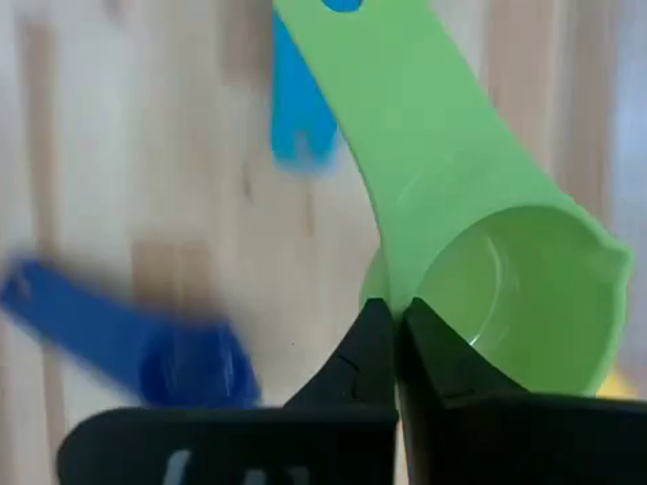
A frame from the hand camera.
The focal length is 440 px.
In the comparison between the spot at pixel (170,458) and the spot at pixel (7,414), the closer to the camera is the spot at pixel (170,458).
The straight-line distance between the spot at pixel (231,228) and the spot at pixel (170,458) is 0.19 metres.
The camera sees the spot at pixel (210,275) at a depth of 0.22 metres.
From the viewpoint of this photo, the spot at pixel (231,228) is 0.22 metres away.
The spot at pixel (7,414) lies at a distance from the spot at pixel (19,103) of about 0.15 metres.
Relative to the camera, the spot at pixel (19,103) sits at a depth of 0.20 metres.
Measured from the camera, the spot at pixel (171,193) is 0.21 metres away.
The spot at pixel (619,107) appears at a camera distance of 0.23 metres.
